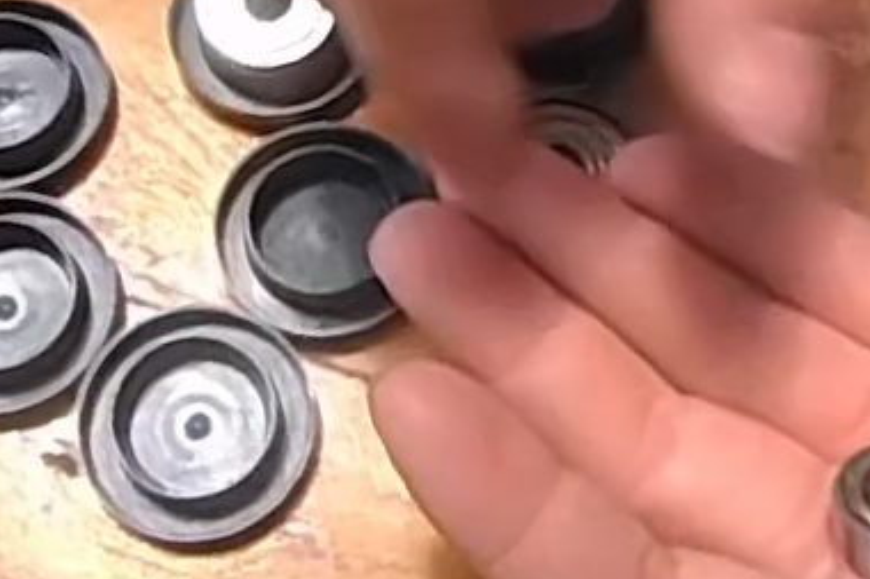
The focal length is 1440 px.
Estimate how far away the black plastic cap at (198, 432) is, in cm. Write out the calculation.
Endpoints: (198, 309), (198, 554)
Actual size ≈ 3.5 cm
Size in the image = 554 − 309 = 245 px
Depth = focal length × actual size ÷ size in the image = 1440 × 3.5 ÷ 245 = 20.6 cm
